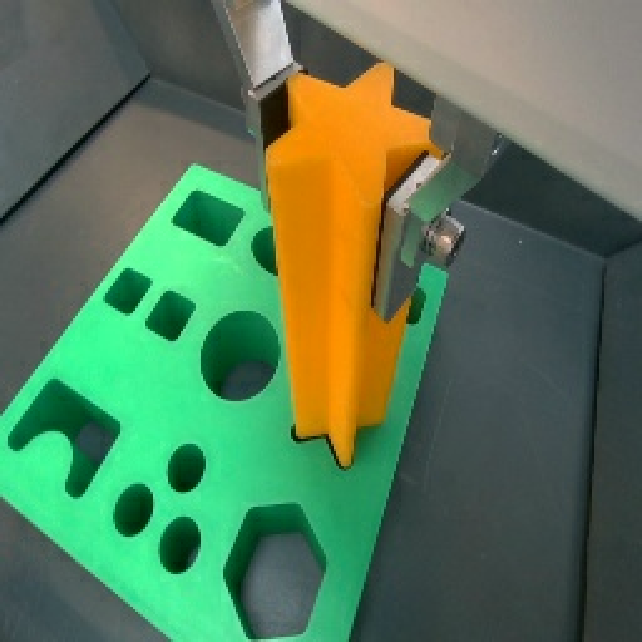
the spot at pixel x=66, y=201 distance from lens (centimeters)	40.2
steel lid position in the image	can't see any steel lid
